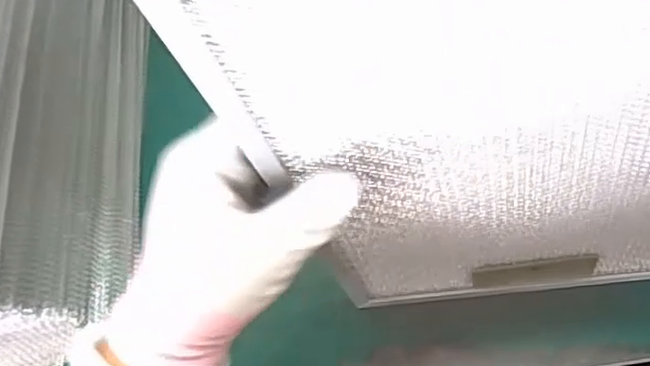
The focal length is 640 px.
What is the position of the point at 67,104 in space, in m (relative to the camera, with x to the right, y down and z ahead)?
(-0.171, -0.056, 0.501)

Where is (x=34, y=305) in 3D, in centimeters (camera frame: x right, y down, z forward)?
(-16.8, 7.4, 44.6)

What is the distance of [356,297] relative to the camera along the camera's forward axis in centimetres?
47.1

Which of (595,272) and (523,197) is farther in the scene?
(595,272)

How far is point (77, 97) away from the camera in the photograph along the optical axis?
509 millimetres

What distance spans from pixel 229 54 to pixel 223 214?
8.5 cm

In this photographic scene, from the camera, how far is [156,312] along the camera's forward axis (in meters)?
0.307

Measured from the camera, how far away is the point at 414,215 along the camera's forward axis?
0.342 m

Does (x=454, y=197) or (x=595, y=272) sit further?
(x=595, y=272)

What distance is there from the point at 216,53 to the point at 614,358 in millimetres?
345

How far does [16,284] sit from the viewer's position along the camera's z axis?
0.436 metres

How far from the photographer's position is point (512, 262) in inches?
15.92

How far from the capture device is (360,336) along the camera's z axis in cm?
59.7

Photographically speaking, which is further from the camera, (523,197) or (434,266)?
(434,266)

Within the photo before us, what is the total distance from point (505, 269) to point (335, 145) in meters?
0.192

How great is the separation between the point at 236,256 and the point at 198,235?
0.064 feet

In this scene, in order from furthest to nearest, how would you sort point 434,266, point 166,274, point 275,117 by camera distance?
point 434,266 > point 166,274 > point 275,117

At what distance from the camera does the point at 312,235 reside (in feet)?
0.912

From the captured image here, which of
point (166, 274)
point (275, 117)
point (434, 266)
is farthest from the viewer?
point (434, 266)

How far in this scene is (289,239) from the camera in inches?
11.04

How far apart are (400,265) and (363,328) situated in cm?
19.3

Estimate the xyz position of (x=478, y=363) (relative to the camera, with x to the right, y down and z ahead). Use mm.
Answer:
(111, 129, 448)

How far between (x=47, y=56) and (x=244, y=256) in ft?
0.891
